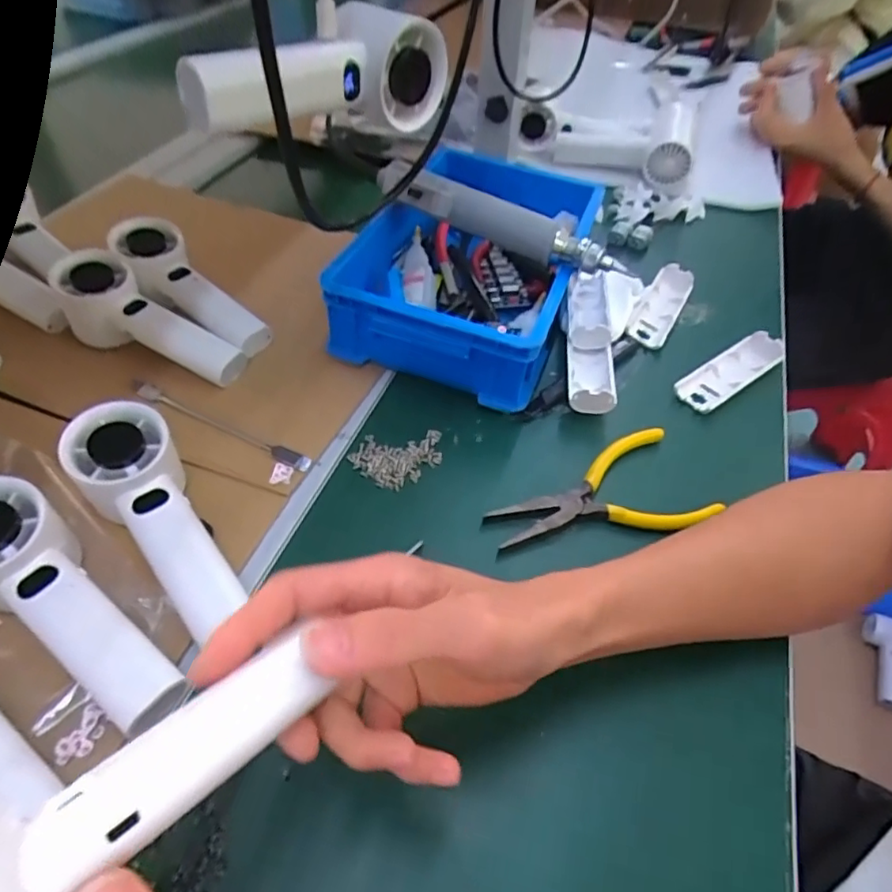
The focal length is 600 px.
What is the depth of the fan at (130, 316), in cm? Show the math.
Opposite edges: (60, 259), (227, 386)
True size across the view ≈ 16.5 cm
Size in the image = √((227 − 60)² + (386 − 259)²) = 210 px
Distance from the camera = focal length × true size / size in the image = 600 × 16.5 / 210 = 47.1 cm
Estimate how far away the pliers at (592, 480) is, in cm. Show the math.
Opposite edges: (482, 521), (664, 436)
True size across the view ≈ 13.3 cm
Size in the image = √((664 − 482)² + (521 − 436)²) = 201 px
Distance from the camera = focal length × true size / size in the image = 600 × 13.3 / 201 = 39.7 cm
